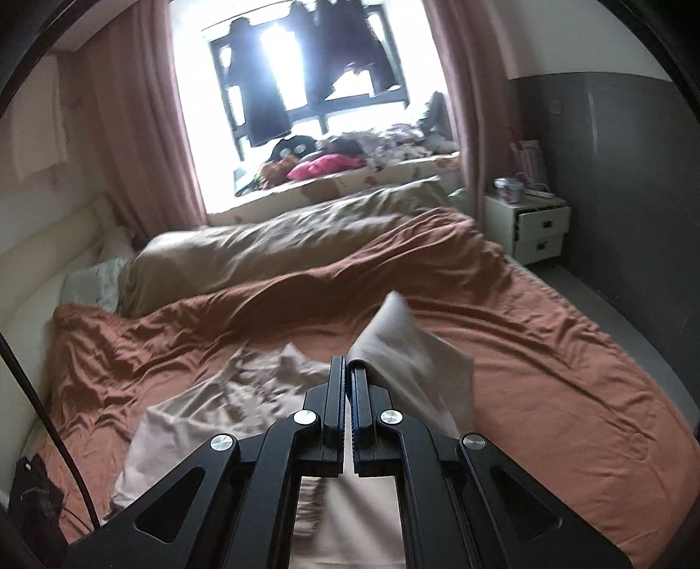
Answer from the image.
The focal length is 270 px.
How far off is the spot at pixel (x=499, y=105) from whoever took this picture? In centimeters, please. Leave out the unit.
109.0
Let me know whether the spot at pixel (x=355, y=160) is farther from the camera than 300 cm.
No
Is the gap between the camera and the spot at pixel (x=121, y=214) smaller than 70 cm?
No
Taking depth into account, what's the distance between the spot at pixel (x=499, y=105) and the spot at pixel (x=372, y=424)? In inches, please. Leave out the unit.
67.6
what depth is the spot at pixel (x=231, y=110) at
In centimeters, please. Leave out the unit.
174.2
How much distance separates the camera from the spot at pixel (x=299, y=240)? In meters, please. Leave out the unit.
0.926
